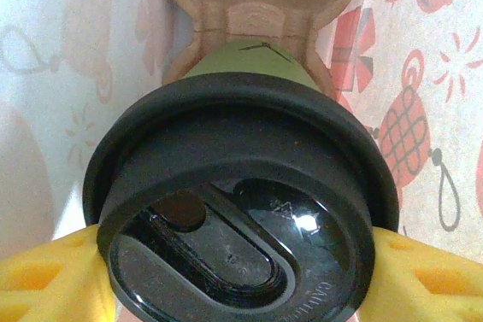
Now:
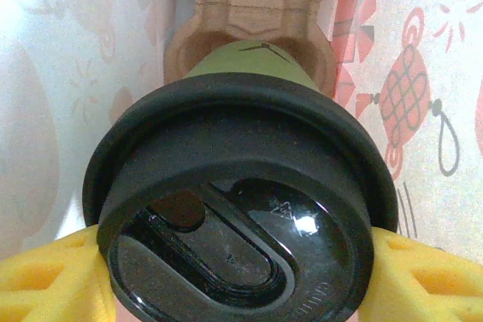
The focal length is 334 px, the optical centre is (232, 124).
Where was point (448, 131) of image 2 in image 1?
[448, 184]
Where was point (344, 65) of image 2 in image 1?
[343, 93]
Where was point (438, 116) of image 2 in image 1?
[439, 166]
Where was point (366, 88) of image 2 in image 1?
[365, 120]
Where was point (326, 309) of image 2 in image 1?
moved
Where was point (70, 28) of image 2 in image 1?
[65, 79]
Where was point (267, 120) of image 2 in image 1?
moved
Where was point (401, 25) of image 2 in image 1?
[400, 63]
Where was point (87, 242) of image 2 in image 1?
on the gripper
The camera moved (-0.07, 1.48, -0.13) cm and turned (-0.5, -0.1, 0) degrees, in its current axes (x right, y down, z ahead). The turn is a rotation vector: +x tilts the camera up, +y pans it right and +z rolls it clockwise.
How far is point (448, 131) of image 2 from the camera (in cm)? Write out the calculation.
Same point in image 1: (448, 184)
Lens distortion: small
With the camera's turn undone = (448, 184) rotated by (0.5, 0.1, 0) degrees = (448, 181)
Disparity in y = 181 - 131 = 50 px
Pixels from centre = 181 - 124 = 57 px
Depth = (focal length * move down - pixels from centre * move ahead) / disparity = (334 * 1.48 - 57 * (-0.13)) / 50 = (494.32 - (-7.41)) / 50 = 501.73 / 50 = 10.0 cm
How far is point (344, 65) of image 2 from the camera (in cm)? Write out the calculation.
Same point in image 1: (343, 93)
Lens distortion: small
With the camera's turn undone = (343, 93) rotated by (0.5, 0.1, 0) degrees = (344, 90)
Disparity in y = 90 - 65 = 25 px
Pixels from centre = 90 - 124 = -34 px
Depth = (focal length * move down - pixels from centre * move ahead) / disparity = (334 * 1.48 - (-34) * (-0.13)) / 25 = (494.32 - 4.42) / 25 = 489.9 / 25 = 19.6 cm
